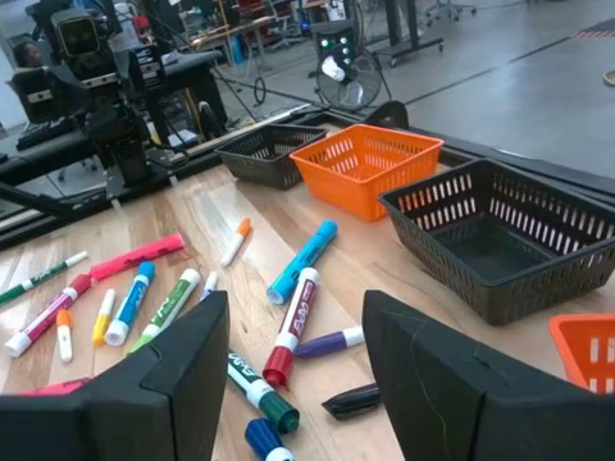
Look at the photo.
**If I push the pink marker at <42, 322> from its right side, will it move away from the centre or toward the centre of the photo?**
away from the centre

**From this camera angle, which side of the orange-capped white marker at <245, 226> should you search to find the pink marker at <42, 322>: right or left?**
left

